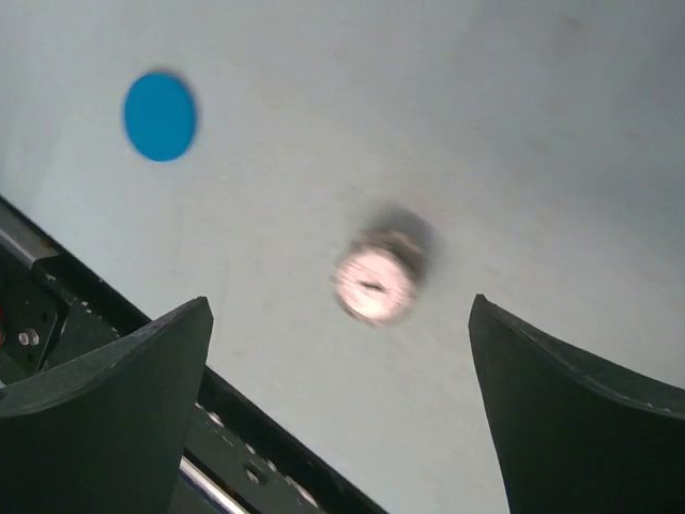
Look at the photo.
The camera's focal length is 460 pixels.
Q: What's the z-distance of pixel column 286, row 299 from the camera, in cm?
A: 27.2cm
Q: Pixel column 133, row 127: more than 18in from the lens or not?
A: no
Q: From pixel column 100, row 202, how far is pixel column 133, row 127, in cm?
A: 5.8cm
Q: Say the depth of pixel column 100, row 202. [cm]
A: 30.4cm
